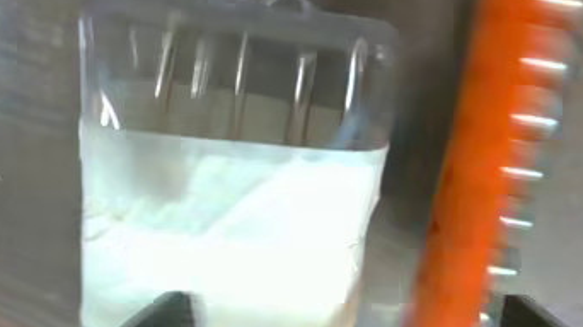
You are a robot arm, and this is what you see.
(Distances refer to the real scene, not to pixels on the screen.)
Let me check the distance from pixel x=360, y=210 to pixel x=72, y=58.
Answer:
Around 89mm, point to point.
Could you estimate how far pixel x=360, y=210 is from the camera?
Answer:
The depth is 124mm.
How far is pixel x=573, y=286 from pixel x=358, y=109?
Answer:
~84mm
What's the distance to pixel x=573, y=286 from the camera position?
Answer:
Roughly 162mm from the viewpoint.
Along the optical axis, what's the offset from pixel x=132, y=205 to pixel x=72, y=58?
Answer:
Around 33mm, I think.
